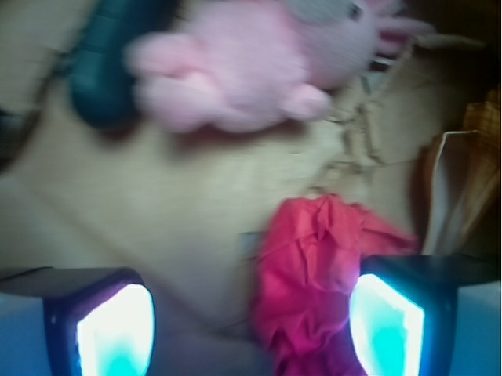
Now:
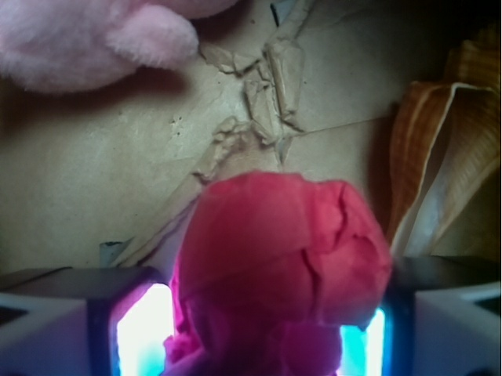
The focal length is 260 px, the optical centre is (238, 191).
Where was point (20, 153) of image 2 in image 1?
[193, 166]
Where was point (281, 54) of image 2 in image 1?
[373, 111]
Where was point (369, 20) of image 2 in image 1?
[431, 87]
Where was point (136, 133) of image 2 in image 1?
[270, 159]
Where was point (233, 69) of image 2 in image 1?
[338, 120]
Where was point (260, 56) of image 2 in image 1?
[354, 111]
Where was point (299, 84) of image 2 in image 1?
[380, 132]
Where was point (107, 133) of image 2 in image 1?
[251, 158]
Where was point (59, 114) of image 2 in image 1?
[221, 143]
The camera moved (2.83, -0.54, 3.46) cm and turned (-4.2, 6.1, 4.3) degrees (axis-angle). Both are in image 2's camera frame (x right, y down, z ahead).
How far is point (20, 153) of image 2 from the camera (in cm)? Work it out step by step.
Match in image 1: (193, 166)
Lens distortion: too large to triangulate
Depth ≈ 6.4 cm
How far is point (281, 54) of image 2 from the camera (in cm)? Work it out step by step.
Match in image 1: (373, 111)
Lens distortion: small
Corrected for the turn = (373, 111) rotated by (4.2, -6.1, -4.3) degrees = (336, 85)
Disparity in x = 336 − 281 = 55 px
Pixels from centre = 336 − 238 = 98 px
Depth = (focal length × move right − pixels from centre × move ahead) ÷ disparity = (260 × 2.83 − 98 × 3.46) ÷ 55 = (735.8 − 339.08) ÷ 55 = 396.72 ÷ 55 = 7.2 cm
